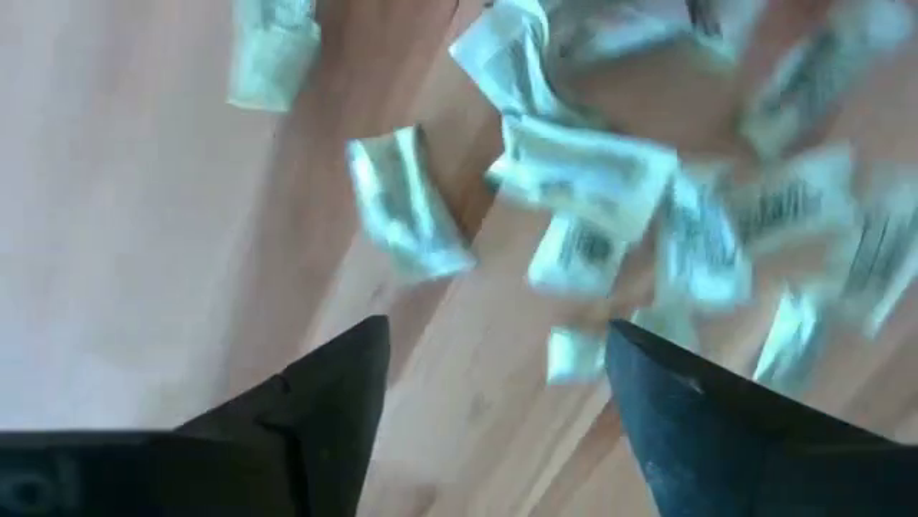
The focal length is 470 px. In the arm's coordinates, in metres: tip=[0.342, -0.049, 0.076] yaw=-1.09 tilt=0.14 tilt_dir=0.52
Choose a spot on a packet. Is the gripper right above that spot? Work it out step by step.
Packet: at (409, 224)
Spot straight below the gripper: (489, 266)
Gap right in the image ≈ -0.031 m
Gap up in the image ≈ 0.018 m
Image right, in the arm's axes = (cos(yaw), sin(yaw)) = (cos(-1.09), sin(-1.09)) = (0.462, -0.887)
Image up, in the arm's axes = (-sin(yaw), cos(yaw)) = (0.887, 0.462)
Move = gap right × image right + gap up × image up = -0.031 × (0.462, -0.887) + 0.018 × (0.887, 0.462) = (0.002, 0.036) m
Goal = tip + move = (0.342, -0.049) + (0.002, 0.036) = (0.344, -0.013) m
Distance to move = √(0.002² + 0.036²) = 0.036 m
Lined up (within 0.02 m)? 0.036 ≥ 0.02, so no
